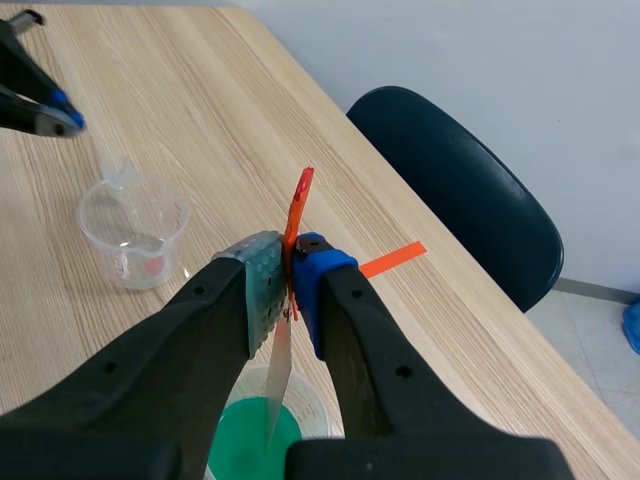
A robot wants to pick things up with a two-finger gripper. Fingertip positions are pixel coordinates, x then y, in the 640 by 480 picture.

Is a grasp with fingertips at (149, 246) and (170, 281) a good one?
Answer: Yes

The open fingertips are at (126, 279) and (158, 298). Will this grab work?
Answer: No

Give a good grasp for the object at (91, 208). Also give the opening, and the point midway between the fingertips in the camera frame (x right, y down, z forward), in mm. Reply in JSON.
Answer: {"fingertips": [[70, 239], [112, 234]], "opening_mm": 35, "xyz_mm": [-214, -1, 355]}

